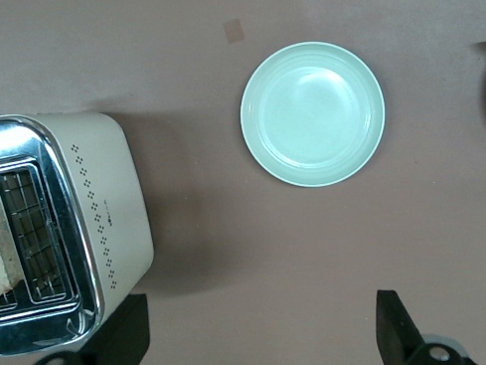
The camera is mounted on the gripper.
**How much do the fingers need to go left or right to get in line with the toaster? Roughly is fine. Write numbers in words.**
Left twenty-two centimetres

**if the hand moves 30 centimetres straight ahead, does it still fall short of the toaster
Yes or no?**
No

